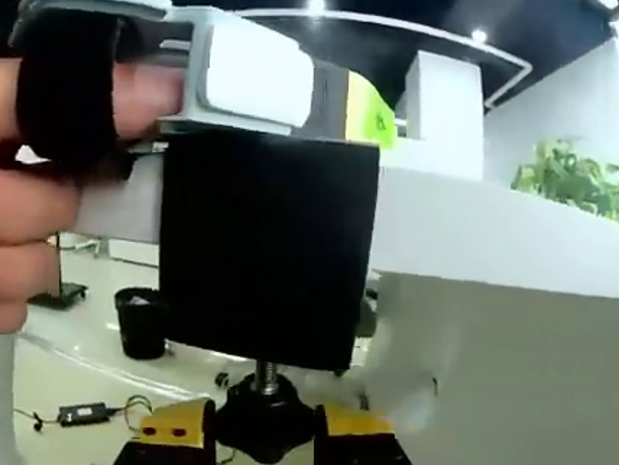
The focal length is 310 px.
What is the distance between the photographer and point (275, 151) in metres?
0.064

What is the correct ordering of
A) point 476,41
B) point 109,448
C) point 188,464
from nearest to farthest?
point 188,464
point 109,448
point 476,41

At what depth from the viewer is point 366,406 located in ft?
3.464

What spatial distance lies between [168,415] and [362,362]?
4.754 feet

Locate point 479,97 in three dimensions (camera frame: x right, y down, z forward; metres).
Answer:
(1.856, -1.447, 2.677)

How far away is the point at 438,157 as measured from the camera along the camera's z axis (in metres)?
0.877

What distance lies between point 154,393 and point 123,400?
13.3 centimetres

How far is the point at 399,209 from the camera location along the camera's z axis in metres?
0.066

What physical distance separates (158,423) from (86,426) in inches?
41.80

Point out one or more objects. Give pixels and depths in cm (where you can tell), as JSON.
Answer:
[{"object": "table", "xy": [545, 246]}, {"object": "black clamp", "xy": [268, 254], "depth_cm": 6.6}, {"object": "knob", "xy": [259, 413], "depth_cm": 8.6}]

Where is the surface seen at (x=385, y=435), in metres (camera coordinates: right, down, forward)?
(0.025, 0.059, 0.075)

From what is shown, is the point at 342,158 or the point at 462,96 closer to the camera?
the point at 342,158

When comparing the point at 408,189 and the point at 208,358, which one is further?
the point at 208,358

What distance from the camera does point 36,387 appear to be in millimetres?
709

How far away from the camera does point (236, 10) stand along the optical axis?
2.552m

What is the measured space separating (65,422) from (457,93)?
3.785 m

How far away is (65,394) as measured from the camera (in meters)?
0.750

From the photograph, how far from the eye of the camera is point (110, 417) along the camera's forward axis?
29.01 inches
